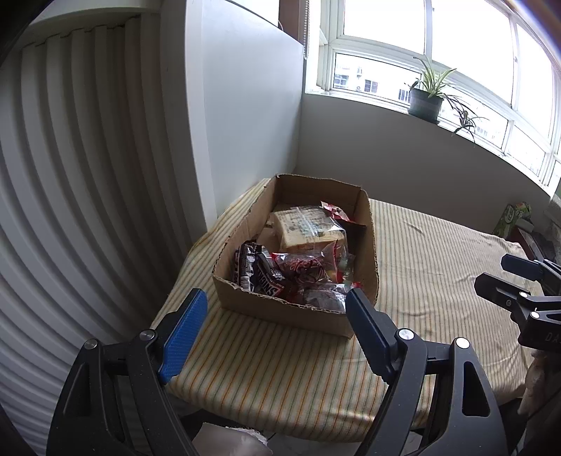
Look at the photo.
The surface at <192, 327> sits 0.09 m from the camera.
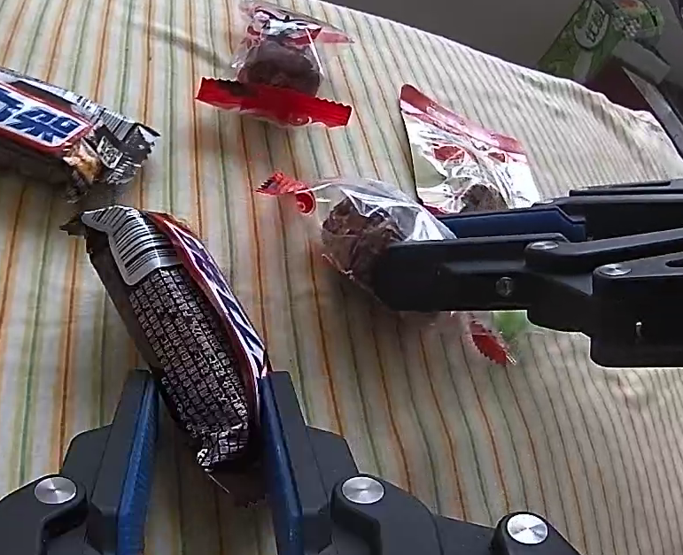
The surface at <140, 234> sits 0.12 m from the camera.
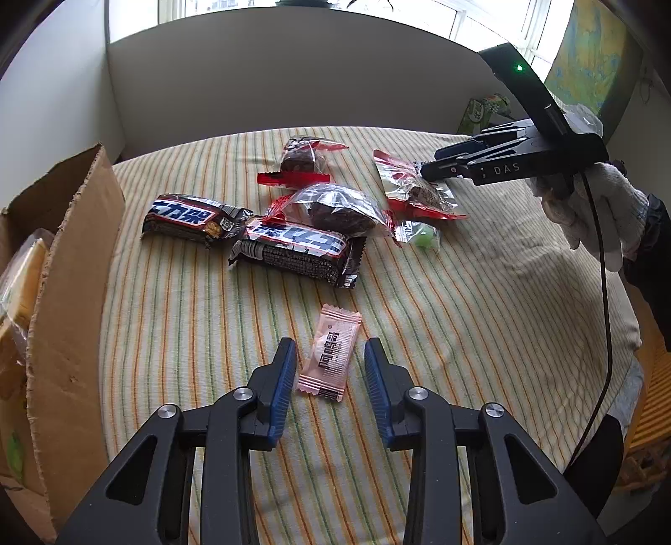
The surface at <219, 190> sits 0.19 m from the camera.
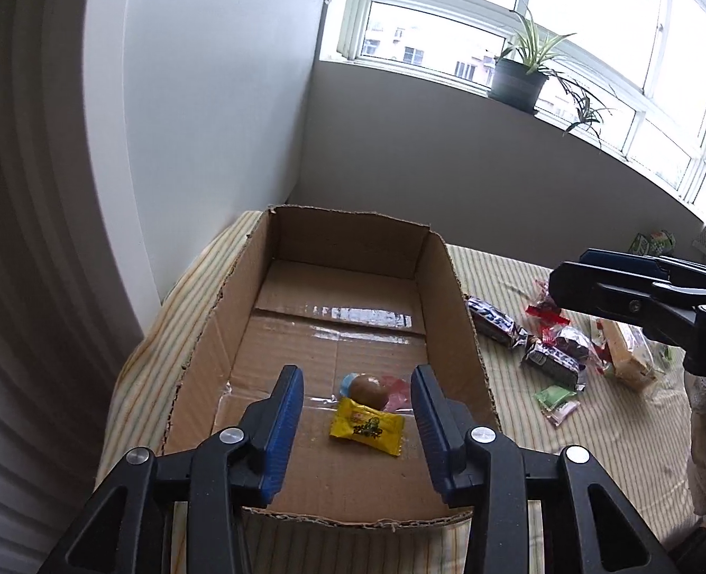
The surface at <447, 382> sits 0.22 m from the camera.
